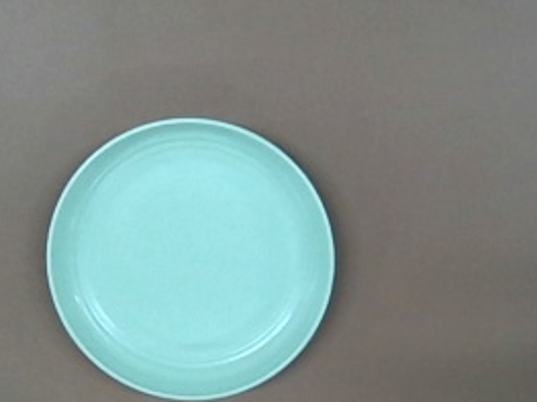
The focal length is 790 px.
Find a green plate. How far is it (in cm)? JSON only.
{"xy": [188, 241], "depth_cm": 56.4}
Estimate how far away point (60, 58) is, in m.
0.553
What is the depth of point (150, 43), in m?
0.549
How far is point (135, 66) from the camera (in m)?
0.552
